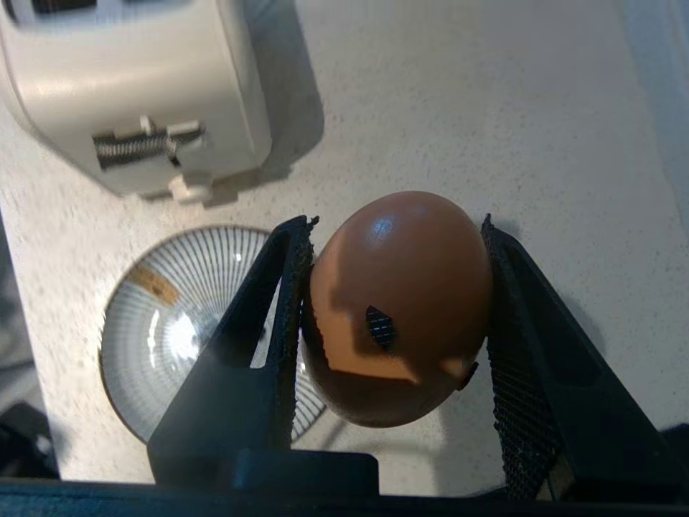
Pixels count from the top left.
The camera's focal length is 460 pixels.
[request] How far is the spot at pixel 415,374 from the spot at pixel 344,151? [centimetres]
[reply] approx. 31.5 cm
[request] Relative to the camera, is the spot at pixel 344,151 farther off than the spot at pixel 436,278?
[reply] yes
[request] Under 7 cm from the camera, the spot at pixel 332,362?
[reply] no
[request] Please tell me whether the spot at pixel 154,251 or the spot at pixel 415,374 is farther from the camera.
[reply] the spot at pixel 154,251
[request] How far apart, point to point, are the spot at pixel 332,362 and the spot at pixel 154,251? [centimetres]
[reply] approx. 28.1 cm
[request] Say how far the spot at pixel 578,202 is from the spot at pixel 82,422. [centimetres]
[reply] approx. 44.9 cm
[request] Distance of the spot at pixel 82,422 from the lens? [centimetres]
[reply] approx. 36.0 cm
